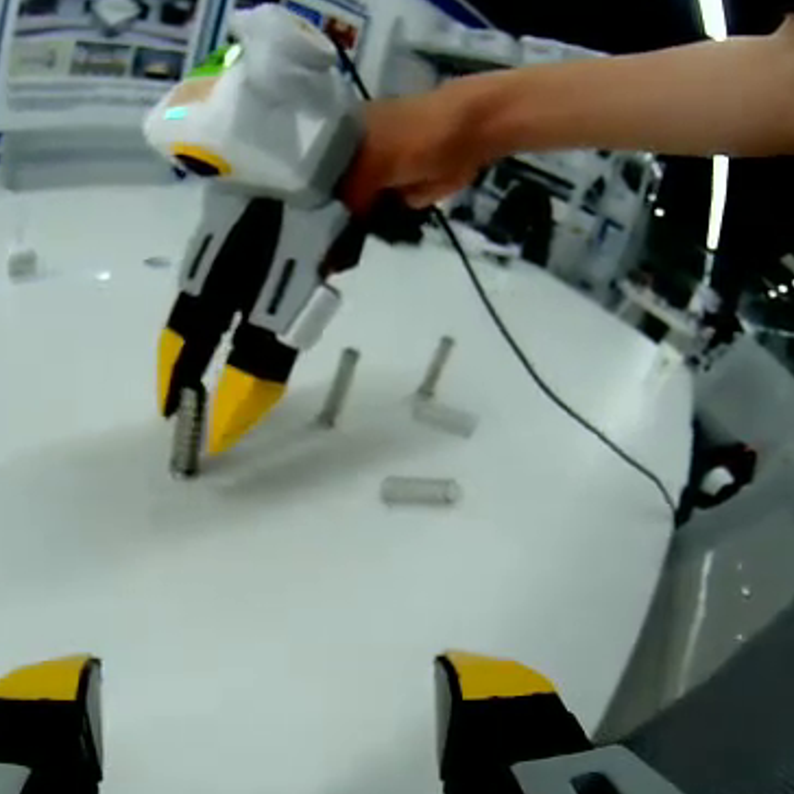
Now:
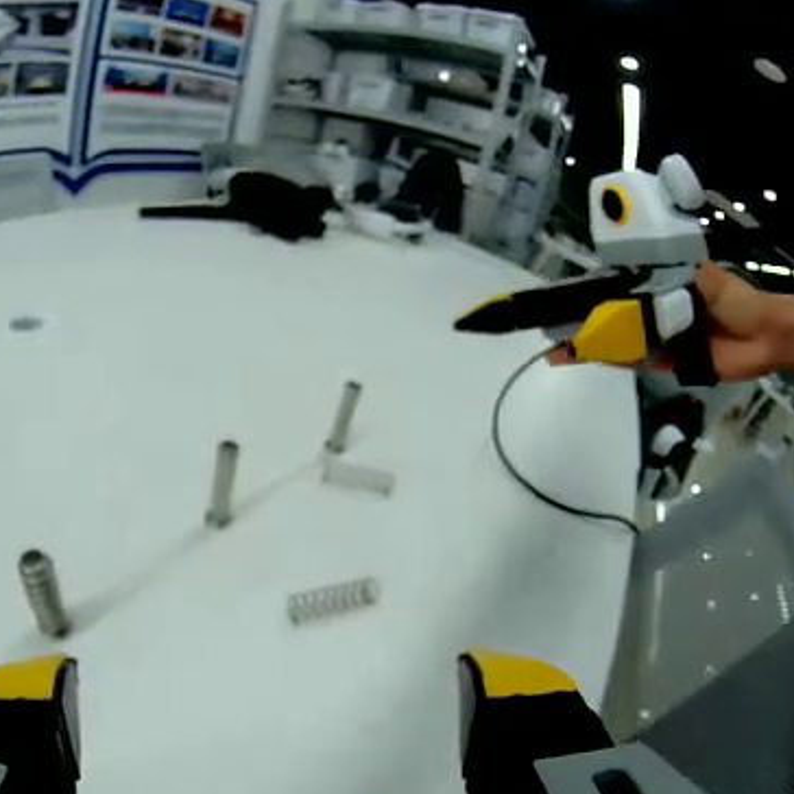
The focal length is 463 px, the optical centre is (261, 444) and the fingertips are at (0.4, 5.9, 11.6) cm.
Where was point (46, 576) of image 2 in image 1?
[201, 413]
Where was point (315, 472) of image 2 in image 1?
[407, 407]
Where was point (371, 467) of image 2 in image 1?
[460, 409]
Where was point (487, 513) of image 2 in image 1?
[552, 469]
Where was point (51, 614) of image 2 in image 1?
[190, 447]
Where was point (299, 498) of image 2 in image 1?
[395, 421]
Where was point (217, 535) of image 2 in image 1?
[325, 433]
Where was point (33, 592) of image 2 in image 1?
[186, 418]
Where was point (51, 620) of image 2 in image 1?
[187, 455]
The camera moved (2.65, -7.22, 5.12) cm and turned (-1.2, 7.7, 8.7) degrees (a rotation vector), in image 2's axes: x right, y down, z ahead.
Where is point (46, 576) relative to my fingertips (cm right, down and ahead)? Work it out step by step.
Same point in image 1: (201, 413)
Lens distortion: too large to triangulate
Depth by eye ≈ 17.2 cm
Right of the camera ≈ -8.9 cm
Down from the camera ≈ 5.5 cm
Offset = (right, down, depth) - fingertips = (-8.9, 5.5, 17.2) - (0.4, 5.9, 11.6) = (-9.3, -0.4, 5.6) cm
Between the fingers? no
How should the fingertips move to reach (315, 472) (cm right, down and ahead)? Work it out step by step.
Same point in image 1: (407, 407)
Lens distortion: small
Without the rotation = (407, 407) rotated by (1.2, -7.7, -8.7) degrees = (334, 382)
Shift in y = 382 - 472 = -90 px
Pixels from centre = 382 - 444 = -62 px
Depth = (focal length · move down - pixels from centre · move ahead) / shift = (463 · (-7.22) - (-62) · 5.12) / (-90) = (-3342.86 - (-317.44)) / (-90) = -3025.42 / (-90) = 33.6 cm
Right of the camera = (x - centre x) · depth / focal length = (315 - 261) · 33.6 / 463 = 3.9 cm
Down from the camera = (y - centre y) · depth / focal length = (472 - 444) · 33.6 / 463 = 2.0 cm
Offset = (right, down, depth) - fingertips = (3.9, 2.0, 33.6) - (0.4, 5.9, 11.6) = (3.5, -3.9, 22.0) cm
Between the fingers? no
